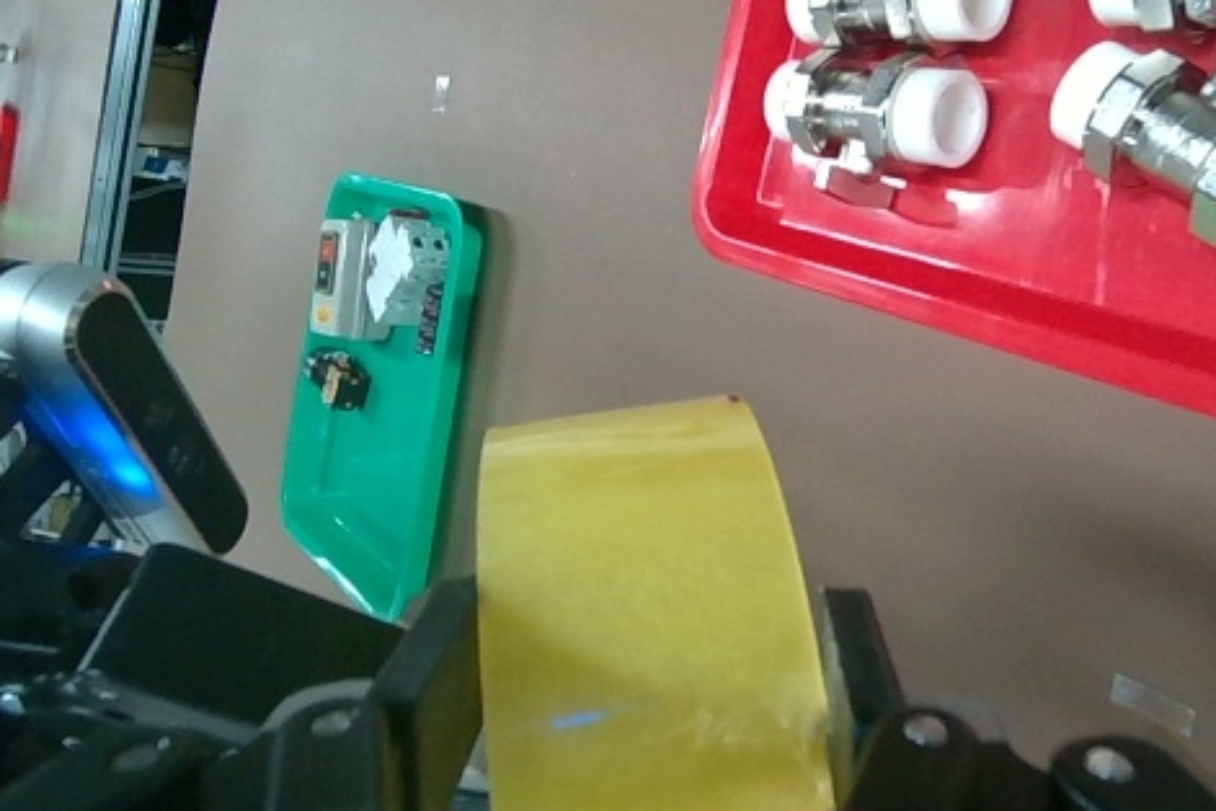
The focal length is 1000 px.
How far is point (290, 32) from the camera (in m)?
1.094
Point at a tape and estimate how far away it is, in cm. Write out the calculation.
Position in the image: (646, 605)
Opposite edges: (480, 669), (817, 637)
Size in the image = sqrt((817 - 480)**2 + (669 - 637)**2) = 339 px
Physical size ~ 4.9 cm
Depth = focal length * physical size / size in the image = 1000 * 4.9 / 339 = 14.5 cm
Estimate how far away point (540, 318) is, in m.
0.678
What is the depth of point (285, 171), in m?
1.063
